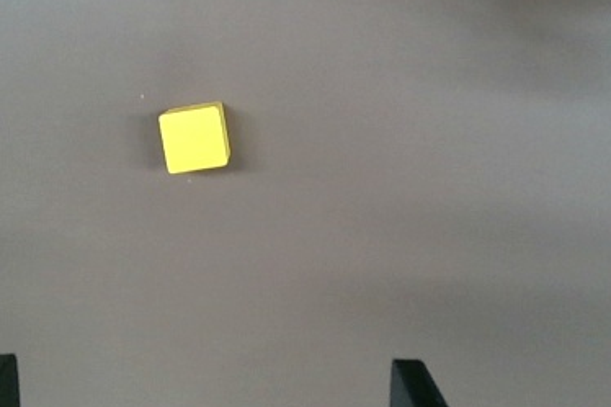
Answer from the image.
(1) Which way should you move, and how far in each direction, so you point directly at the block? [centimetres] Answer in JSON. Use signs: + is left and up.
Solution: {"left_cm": 3.2, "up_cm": 2.4}
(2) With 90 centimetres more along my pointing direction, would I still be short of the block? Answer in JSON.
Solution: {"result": false}
